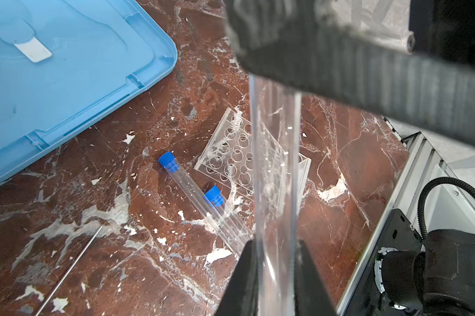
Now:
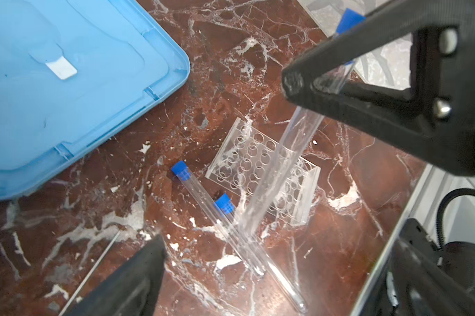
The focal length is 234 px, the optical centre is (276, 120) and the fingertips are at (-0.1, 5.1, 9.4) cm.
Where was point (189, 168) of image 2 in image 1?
[177, 159]
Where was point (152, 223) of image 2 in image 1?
[138, 217]
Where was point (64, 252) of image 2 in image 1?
[38, 250]
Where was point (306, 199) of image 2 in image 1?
[297, 191]
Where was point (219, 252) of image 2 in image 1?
[209, 245]
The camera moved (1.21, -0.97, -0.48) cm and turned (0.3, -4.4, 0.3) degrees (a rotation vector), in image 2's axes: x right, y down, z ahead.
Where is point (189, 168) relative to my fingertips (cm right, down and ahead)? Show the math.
Match in image 1: (177, 159)
Lens distortion: small
Corrected for the turn = (177, 159) rotated by (-0.3, 4.4, -0.3) degrees = (198, 160)
Disparity in x = 198 - 189 = 9 px, too small to triangulate
Depth by eye ≈ 29.1 cm
Right of the camera ≈ -10.8 cm
Down from the camera ≈ 5.5 cm
From the fingertips = (right, down, depth) - fingertips = (-10.8, 5.5, 29.1) - (-0.1, 5.1, 9.4) = (-10.7, 0.4, 19.7) cm
Between the fingers? no
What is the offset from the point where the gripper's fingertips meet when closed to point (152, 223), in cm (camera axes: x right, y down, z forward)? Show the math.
Match in image 1: (138, 217)
Lens distortion: small
Corrected for the turn = (138, 217) rotated by (-0.3, 4.4, -0.3) degrees = (161, 215)
Disparity in x = 161 - 152 = 9 px, too small to triangulate
Depth by eye ≈ 25.4 cm
Right of the camera ≈ -13.5 cm
Down from the camera ≈ 10.5 cm
From the fingertips = (right, down, depth) - fingertips = (-13.5, 10.5, 25.4) - (-0.1, 5.1, 9.4) = (-13.4, 5.4, 16.0) cm
Between the fingers? no
